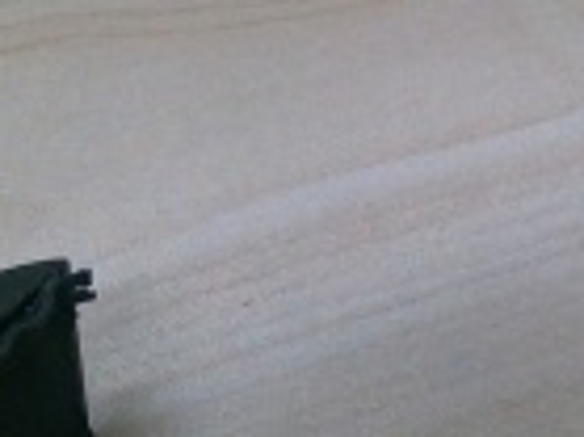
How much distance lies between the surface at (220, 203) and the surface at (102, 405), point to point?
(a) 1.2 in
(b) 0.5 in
(a) 1.2 in
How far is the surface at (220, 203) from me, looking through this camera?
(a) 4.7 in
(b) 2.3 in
(a) 4.7 in
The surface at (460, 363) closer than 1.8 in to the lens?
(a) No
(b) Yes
(a) No
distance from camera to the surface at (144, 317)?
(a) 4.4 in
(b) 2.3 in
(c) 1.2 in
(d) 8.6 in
(a) 4.4 in
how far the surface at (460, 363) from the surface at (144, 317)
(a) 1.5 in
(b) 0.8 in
(a) 1.5 in
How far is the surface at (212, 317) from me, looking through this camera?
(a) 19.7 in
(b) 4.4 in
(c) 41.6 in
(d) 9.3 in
(b) 4.4 in
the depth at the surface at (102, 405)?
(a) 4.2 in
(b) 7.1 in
(a) 4.2 in
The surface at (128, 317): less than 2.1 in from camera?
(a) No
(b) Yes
(a) No
